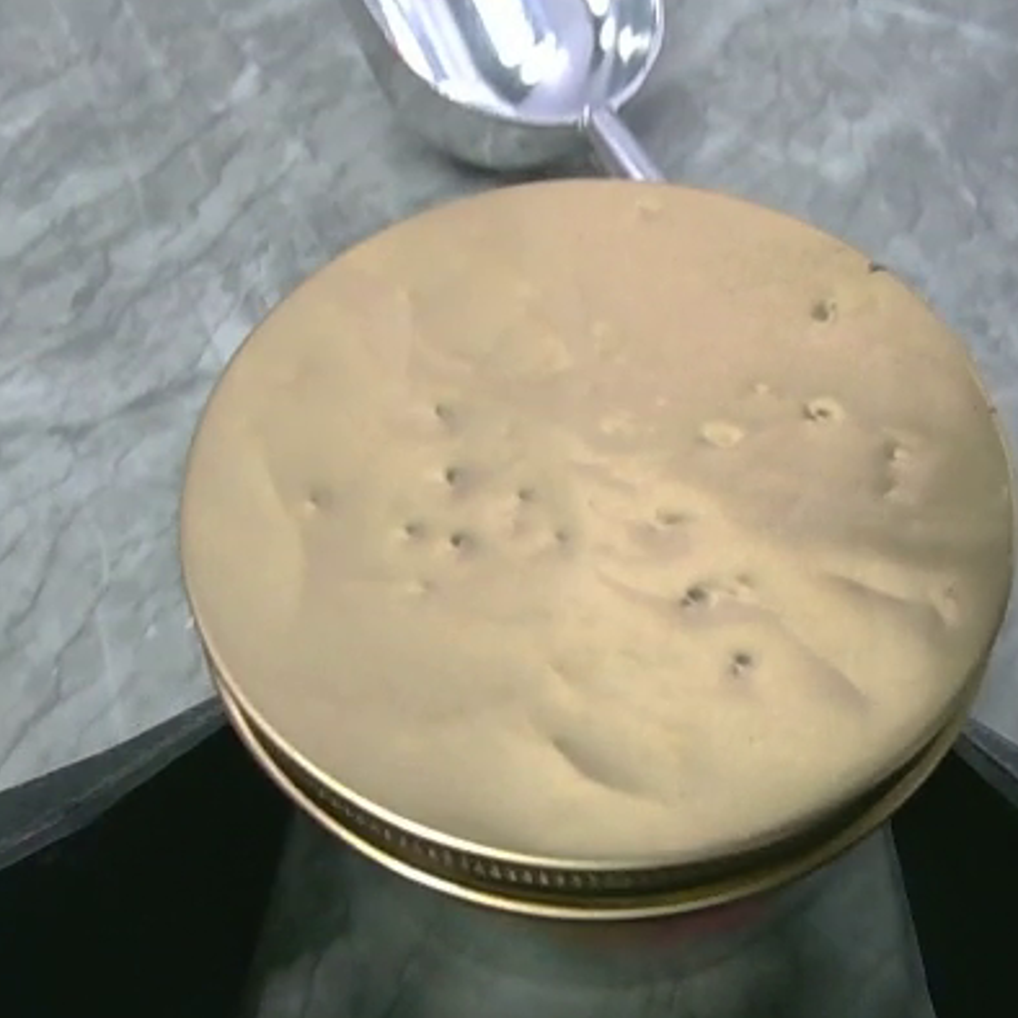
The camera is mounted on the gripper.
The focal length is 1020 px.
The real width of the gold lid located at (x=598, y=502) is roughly 8.0 cm.
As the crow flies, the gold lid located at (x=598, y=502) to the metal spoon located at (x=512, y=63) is 15.3 cm.
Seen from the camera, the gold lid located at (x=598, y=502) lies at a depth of 9.8 cm.
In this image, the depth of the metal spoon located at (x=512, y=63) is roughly 21.0 cm.
